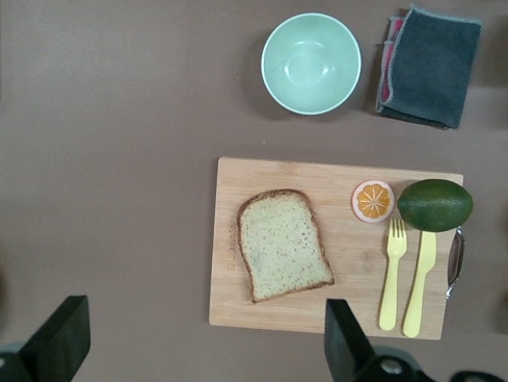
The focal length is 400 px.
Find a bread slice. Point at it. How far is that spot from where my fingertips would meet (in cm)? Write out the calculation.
Where the fingertips would meet: at (210, 308), depth ~ 16.4 cm
Bread slice: at (282, 249), depth ~ 53.1 cm
Forward = object depth - fingertip depth = 53.1 - 16.4 = 36.7 cm
Right of the fingertips ~ 7.0 cm
Down from the fingertips ~ 5.5 cm
Distance = sqrt(forward**2 + right**2 + down**2) = sqrt(36.7**2 + 7.0**2 + 5.5**2) = 37.8 cm
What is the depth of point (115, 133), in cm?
55.3
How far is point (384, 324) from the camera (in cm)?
55.9
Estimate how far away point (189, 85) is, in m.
0.54
